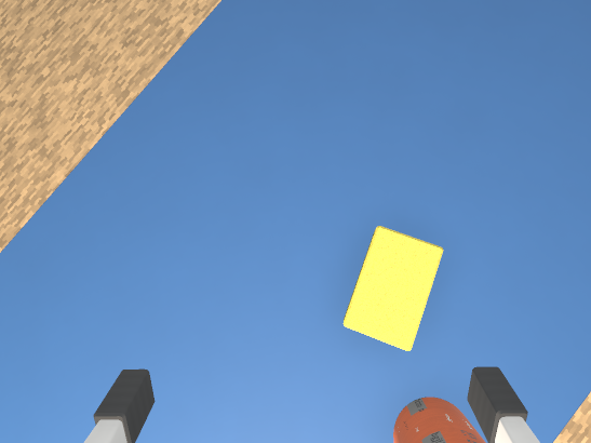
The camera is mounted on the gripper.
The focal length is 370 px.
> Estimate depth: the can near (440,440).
Around 27.2cm.
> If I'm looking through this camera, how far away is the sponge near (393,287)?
Around 34.6cm.
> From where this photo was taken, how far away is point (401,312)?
Around 34.2cm.
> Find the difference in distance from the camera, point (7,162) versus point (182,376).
Around 86.3cm.
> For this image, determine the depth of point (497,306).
Around 36.4cm.
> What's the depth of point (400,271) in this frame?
Around 34.7cm.
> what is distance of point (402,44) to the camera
Around 41.3cm.
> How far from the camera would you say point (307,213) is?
Around 40.4cm.
